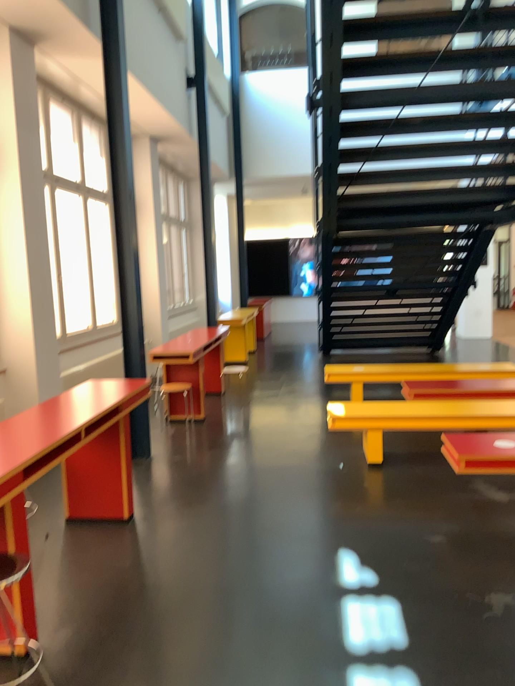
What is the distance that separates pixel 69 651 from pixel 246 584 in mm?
930

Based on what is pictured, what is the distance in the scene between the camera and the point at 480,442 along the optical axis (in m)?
4.09

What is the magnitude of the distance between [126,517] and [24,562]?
1.32m

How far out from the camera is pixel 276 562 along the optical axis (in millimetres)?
3262

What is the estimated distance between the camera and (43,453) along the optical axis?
2678 mm

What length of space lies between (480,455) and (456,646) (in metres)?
1.75

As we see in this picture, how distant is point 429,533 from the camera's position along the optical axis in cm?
356

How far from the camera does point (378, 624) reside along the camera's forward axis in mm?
2684

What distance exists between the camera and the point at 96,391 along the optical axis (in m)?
3.61

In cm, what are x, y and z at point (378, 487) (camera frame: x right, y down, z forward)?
(91, 114, 428)

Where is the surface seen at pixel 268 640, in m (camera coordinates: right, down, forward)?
(0.05, 1.39, 2.60)

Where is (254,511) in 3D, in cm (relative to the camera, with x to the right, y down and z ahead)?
(-1, 122, 396)

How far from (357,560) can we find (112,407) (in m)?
1.70

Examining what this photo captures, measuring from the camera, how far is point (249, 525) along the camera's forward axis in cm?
376

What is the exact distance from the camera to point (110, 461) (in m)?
3.92

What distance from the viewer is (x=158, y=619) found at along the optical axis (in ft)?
9.10
